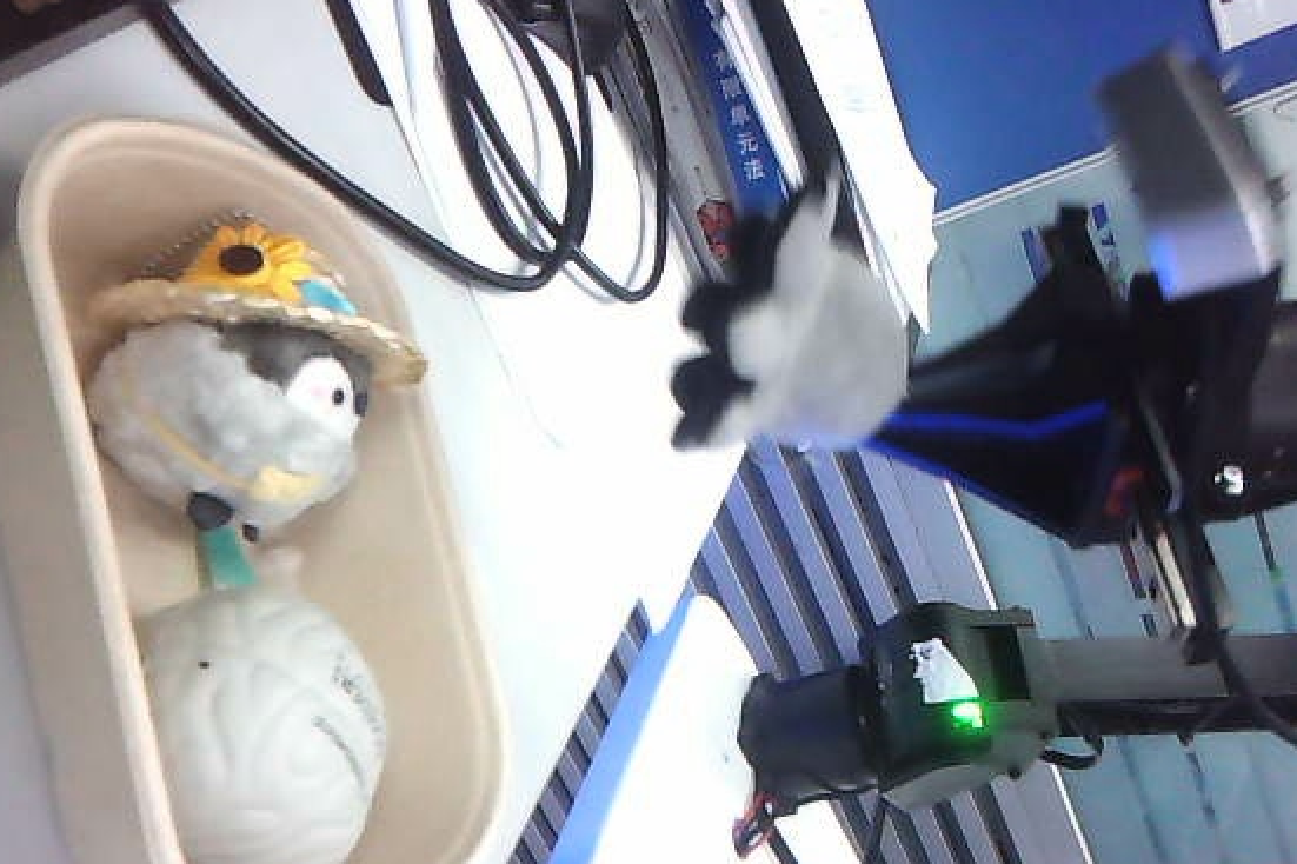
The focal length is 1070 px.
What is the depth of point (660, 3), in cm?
62.2
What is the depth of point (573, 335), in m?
0.502
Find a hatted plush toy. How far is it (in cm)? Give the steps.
Pixel: (229, 389)
Edges: (133, 281), (348, 482)
Size in pixels = √((348 - 133)² + (482 - 281)²) = 294 px
True size ≈ 6.6 cm
Distance = focal length · true size / size in pixels = 1070 · 6.6 / 294 = 24.0 cm
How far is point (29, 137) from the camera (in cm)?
26.4
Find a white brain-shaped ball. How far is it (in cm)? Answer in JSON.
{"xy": [260, 735], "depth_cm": 21.8}
